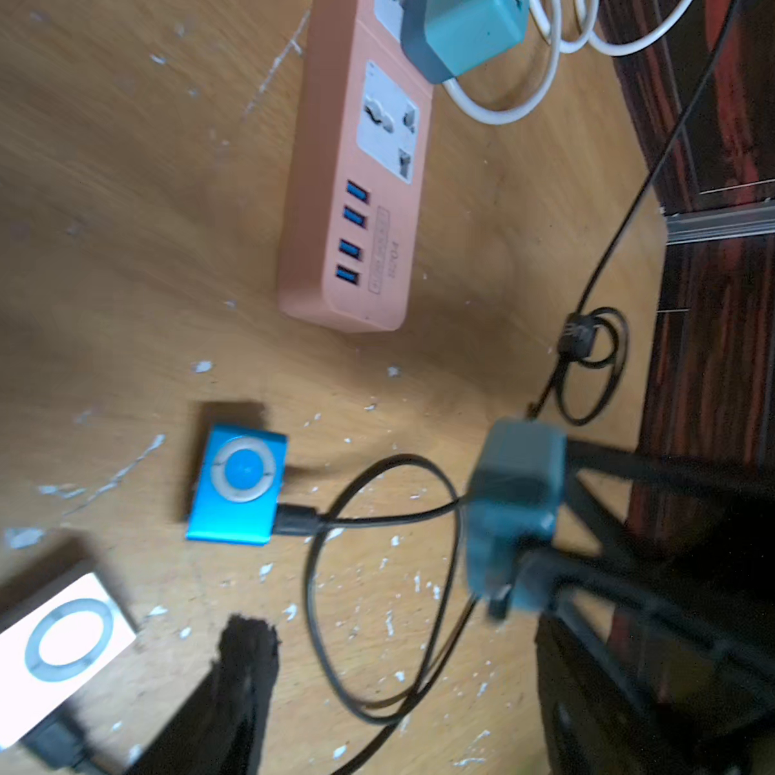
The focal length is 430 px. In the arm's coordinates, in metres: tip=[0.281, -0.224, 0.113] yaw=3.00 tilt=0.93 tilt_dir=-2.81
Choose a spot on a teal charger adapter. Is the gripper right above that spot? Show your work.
Teal charger adapter: pixel (456, 33)
Spot straight below the gripper: (201, 530)
Offset right in the image ≈ 0.088 m
Offset up in the image ≈ 0.175 m
Image right, in the arm's axes = (cos(yaw), sin(yaw)) = (cos(3.00), sin(3.00)) = (-0.990, 0.141)
Image up, in the arm's axes = (-sin(yaw), cos(yaw)) = (-0.141, -0.990)
Move = offset right × image right + offset up × image up = 0.088 × (-0.990, 0.141) + 0.175 × (-0.141, -0.990) = (-0.112, -0.161) m
Target = tip + move = (0.281, -0.224) + (-0.112, -0.161) = (0.169, -0.385) m
Length of the move = √((-0.112)² + (-0.161)²) = 0.196 m
Lined up (within 0.02 m)? 0.196 ≥ 0.02, so no
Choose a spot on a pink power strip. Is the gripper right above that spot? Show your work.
Pink power strip: pixel (366, 98)
Spot straight below the gripper: (201, 530)
Offset right in the image ≈ 0.063 m
Offset up in the image ≈ 0.152 m
Image right, in the arm's axes = (cos(yaw), sin(yaw)) = (cos(3.00), sin(3.00)) = (-0.990, 0.141)
Image up, in the arm's axes = (-sin(yaw), cos(yaw)) = (-0.141, -0.990)
Move = offset right × image right + offset up × image up = 0.063 × (-0.990, 0.141) + 0.152 × (-0.141, -0.990) = (-0.084, -0.142) m
Target = tip + move = (0.281, -0.224) + (-0.084, -0.142) = (0.197, -0.366) m
Length of the move = √((-0.084)² + (-0.142)²) = 0.165 m
Lined up (within 0.02 m)? 0.165 ≥ 0.02, so no
